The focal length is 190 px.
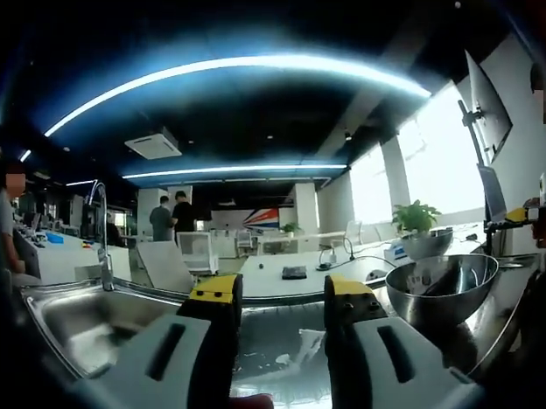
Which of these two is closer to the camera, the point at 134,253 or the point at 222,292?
the point at 222,292

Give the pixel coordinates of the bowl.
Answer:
[442, 287]

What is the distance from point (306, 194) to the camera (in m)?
5.90

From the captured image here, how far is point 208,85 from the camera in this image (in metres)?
2.06

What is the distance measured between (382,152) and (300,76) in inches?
104.55

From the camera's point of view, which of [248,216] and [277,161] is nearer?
[277,161]

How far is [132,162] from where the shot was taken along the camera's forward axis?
3.56 meters

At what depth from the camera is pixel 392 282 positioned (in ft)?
0.78

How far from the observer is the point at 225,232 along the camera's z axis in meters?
5.75

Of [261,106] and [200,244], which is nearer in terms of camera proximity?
[200,244]

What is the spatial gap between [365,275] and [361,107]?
2.98 meters

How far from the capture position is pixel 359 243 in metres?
3.03

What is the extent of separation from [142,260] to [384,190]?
167.86 inches

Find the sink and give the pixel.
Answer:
[73,322]

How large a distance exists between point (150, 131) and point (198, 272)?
8.076ft

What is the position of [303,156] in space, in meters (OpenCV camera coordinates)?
(0.769, -1.218, 4.583)

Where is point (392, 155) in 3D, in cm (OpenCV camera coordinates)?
(251.8, -101.7, 321.4)

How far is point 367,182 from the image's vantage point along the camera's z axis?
4.26 m

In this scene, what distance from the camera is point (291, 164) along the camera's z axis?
4814 mm
